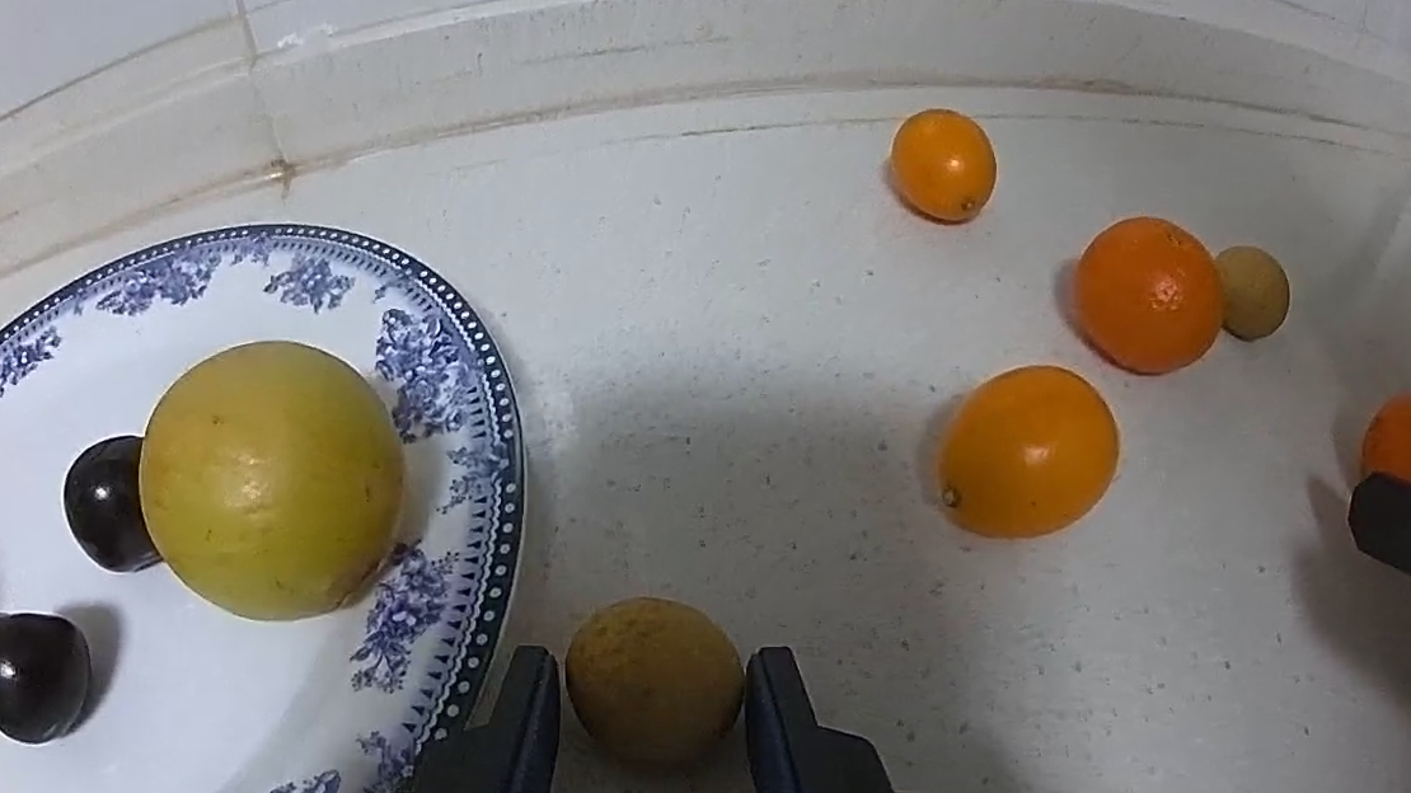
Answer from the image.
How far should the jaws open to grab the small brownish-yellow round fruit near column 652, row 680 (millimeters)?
27 millimetres
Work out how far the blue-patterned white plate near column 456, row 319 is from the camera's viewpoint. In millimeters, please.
171 millimetres
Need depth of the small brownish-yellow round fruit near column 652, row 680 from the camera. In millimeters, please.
110 millimetres
